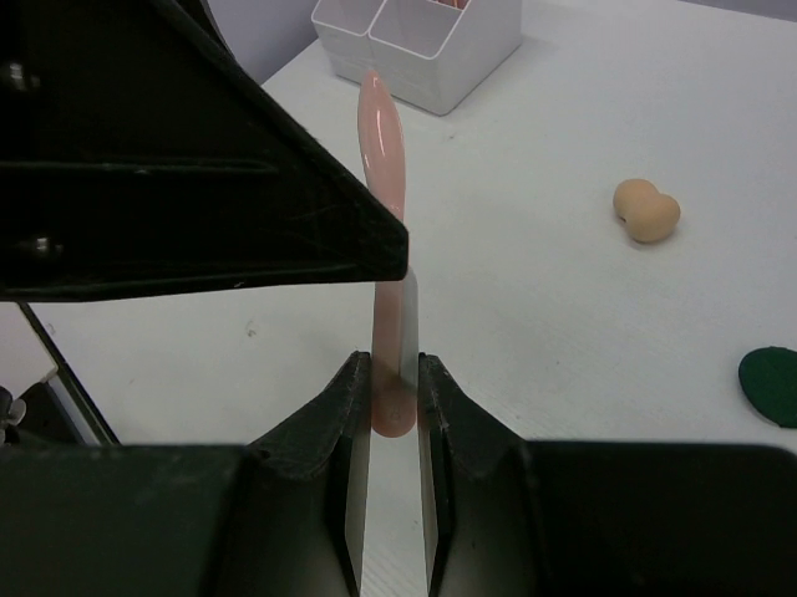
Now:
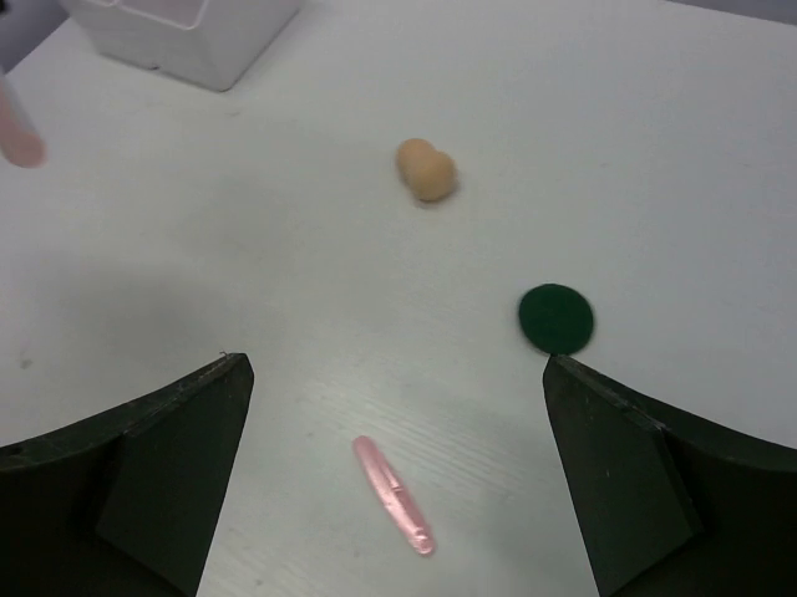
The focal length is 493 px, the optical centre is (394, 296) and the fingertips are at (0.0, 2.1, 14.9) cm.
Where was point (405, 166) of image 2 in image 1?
[624, 205]
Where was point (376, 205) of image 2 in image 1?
[586, 240]
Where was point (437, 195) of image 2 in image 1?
[655, 238]
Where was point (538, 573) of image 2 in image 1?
out of view
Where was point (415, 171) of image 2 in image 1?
[635, 211]
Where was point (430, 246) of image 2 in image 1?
[642, 288]
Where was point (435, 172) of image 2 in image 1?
[657, 215]
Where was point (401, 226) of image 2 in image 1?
[614, 266]
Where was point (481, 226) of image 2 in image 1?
[700, 275]
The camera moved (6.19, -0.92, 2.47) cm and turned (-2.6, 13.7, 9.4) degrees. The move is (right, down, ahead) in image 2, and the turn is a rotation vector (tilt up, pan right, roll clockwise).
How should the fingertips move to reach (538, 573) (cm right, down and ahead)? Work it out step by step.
Same point in image 1: out of view, so can't triangulate
Depth ≈ 27.0 cm
Right of the camera ≈ 8.0 cm
Down from the camera ≈ 15.4 cm
From the fingertips = (right, down, depth) - fingertips = (8.0, 15.4, 27.0) - (0.0, 2.1, 14.9) = (8.0, 13.3, 12.1) cm
Between the fingers? no
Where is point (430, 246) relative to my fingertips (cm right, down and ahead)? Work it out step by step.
Same point in image 1: (642, 288)
Lens distortion: small
Without the rotation = (642, 288) rotated by (2.6, -13.7, -9.4) degrees = (503, 239)
Parallax in x = 503 - 430 = 73 px
Pixels from centre = 503 - 394 = 109 px
Depth = (focal length * move right - pixels from centre * move ahead) / parallax = (493 * 6.19 - 109 * 2.47) / 73 = (3051.67 - 269.23) / 73 = 2782.44 / 73 = 38.1 cm
Right of the camera = (x - centre x) * depth / focal length = (430 - 394) * 38.1 / 493 = 2.8 cm
Down from the camera = (y - centre y) * depth / focal length = (246 - 296) * 38.1 / 493 = -3.9 cm
From the fingertips = (right, down, depth) - fingertips = (2.8, -3.9, 38.1) - (0.0, 2.1, 14.9) = (2.8, -6.0, 23.2) cm
Between the fingers? no
